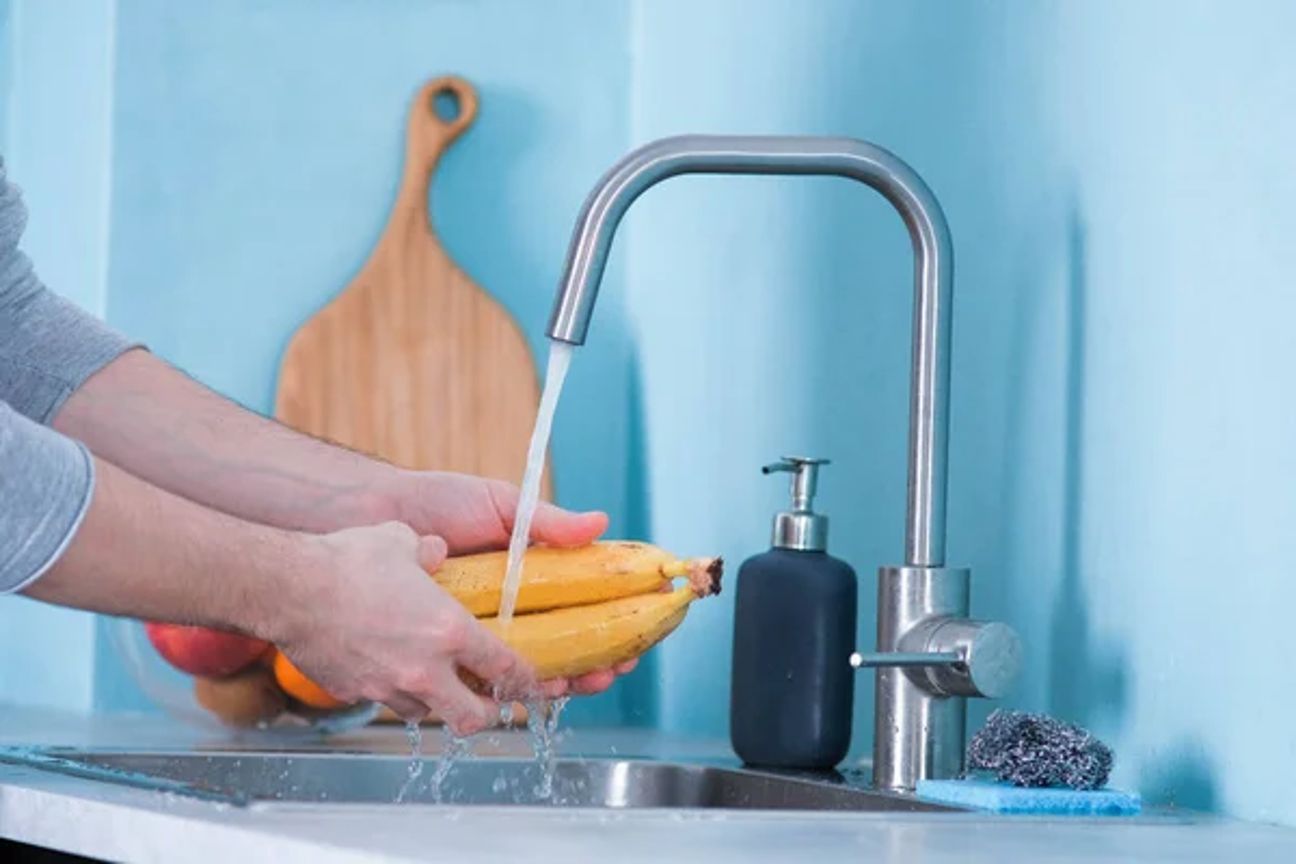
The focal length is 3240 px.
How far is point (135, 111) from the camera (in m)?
2.399
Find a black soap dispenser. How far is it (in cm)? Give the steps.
Location: (793, 640)
Edges: (789, 767), (802, 459)
Apparent size = √((802 − 789)² + (767 − 459)²) = 308 px
Actual size ≈ 18.8 cm
Distance from the camera = focal length × actual size / apparent size = 3240 × 18.8 / 308 = 197.8 cm
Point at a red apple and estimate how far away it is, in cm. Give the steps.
Location: (206, 649)
Edges: (150, 640), (264, 653)
Apparent size = √((264 − 150)² + (653 − 640)²) = 115 px
Actual size ≈ 7.8 cm
Distance from the camera = focal length × actual size / apparent size = 3240 × 7.8 / 115 = 219.8 cm
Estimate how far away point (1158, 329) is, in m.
1.813
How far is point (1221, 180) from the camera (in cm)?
176.3
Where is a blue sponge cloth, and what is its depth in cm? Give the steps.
Location: (1029, 798)
Edges: (916, 789), (1139, 806)
Apparent size = √((1139 − 916)² + (806 − 789)²) = 224 px
Actual size ≈ 11.8 cm
Distance from the camera = focal length × actual size / apparent size = 3240 × 11.8 / 224 = 170.7 cm
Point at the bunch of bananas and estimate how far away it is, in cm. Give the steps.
Location: (582, 601)
Edges: (441, 586), (718, 592)
Apparent size = √((718 − 441)² + (592 − 586)²) = 277 px
Actual size ≈ 15.4 cm
Distance from the camera = focal length × actual size / apparent size = 3240 × 15.4 / 277 = 180.1 cm
